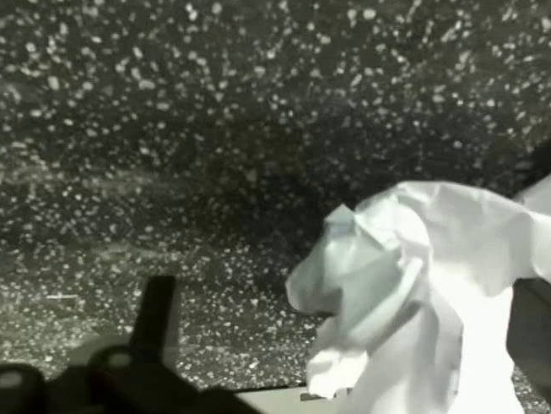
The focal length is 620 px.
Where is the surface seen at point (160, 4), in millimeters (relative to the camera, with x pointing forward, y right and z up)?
(139, -26, 46)

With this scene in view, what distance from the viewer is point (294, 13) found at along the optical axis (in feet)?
0.469

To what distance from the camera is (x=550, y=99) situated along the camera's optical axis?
0.547ft

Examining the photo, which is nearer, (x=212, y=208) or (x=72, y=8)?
(x=72, y=8)

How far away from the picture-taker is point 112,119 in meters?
0.161

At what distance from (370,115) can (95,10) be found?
74 millimetres

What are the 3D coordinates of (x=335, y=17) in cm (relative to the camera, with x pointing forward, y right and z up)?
(14.4, 1.4, 4.4)

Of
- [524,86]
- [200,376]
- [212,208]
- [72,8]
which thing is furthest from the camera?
[200,376]

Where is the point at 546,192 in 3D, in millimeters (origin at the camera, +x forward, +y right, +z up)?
(178, 75, 4)

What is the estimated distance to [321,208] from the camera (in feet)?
0.629

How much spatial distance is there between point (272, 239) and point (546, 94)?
0.088 m

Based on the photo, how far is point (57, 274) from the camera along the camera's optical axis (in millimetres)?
208

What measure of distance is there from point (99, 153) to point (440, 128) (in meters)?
0.093

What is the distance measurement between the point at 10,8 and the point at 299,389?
19.8cm

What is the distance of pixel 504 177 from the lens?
0.187 m

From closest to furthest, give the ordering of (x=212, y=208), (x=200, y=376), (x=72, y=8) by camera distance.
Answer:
(x=72, y=8) < (x=212, y=208) < (x=200, y=376)

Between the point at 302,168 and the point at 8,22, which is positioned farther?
the point at 302,168

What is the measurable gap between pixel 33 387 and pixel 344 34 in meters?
0.102

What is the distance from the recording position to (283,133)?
0.169m

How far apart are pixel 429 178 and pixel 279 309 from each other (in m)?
0.078

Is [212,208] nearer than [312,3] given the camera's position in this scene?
No

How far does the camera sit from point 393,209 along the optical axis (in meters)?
0.178

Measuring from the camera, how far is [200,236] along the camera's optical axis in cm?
19.8
